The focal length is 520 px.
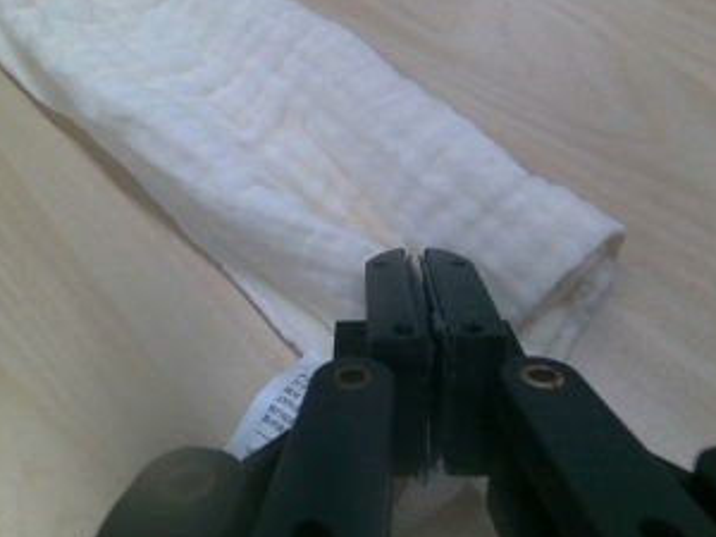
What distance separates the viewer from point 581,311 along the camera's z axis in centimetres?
9.5

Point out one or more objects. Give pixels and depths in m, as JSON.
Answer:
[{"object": "printed label", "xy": [275, 411], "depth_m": 0.093}]

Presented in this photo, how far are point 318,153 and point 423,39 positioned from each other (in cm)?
5.5

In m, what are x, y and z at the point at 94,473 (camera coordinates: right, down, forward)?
(-0.058, 0.045, 0.116)

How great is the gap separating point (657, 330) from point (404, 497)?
0.067 m

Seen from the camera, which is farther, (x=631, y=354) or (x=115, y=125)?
(x=115, y=125)

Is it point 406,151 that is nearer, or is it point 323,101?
point 406,151

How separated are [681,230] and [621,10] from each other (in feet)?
0.248

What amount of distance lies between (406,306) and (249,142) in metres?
0.086

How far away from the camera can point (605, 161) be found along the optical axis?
0.130 metres

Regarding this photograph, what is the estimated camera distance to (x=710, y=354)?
0.107 m

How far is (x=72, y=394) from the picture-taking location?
0.125 metres

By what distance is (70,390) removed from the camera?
4.95 inches

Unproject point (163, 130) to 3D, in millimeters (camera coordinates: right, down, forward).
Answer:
(-55, -40, 148)

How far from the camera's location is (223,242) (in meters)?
0.124

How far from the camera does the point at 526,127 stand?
13.9 cm

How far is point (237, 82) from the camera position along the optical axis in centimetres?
16.5

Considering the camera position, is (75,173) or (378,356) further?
(75,173)
